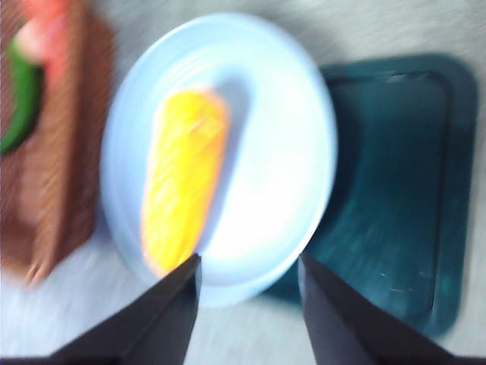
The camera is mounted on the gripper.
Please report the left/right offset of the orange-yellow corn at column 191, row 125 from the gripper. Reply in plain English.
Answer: Taken left-right from the claw, the orange-yellow corn is located 37 millimetres left.
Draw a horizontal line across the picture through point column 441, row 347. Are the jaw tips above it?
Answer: Yep.
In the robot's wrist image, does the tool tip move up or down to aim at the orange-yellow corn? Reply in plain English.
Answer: In the camera picture, the jaws need to travel toward the orange-yellow corn by going up.
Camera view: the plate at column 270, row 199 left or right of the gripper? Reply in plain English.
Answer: Aligning the TCP with the plate requires a shift to the right.
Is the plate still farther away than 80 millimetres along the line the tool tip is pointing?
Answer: yep
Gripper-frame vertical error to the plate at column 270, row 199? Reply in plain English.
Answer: The gripper's vertical error to the plate at column 270, row 199, expressed in its own frame, is 25 millimetres down.
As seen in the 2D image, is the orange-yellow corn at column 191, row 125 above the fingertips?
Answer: Yep.
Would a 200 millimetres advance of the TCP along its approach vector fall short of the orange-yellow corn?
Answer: nope
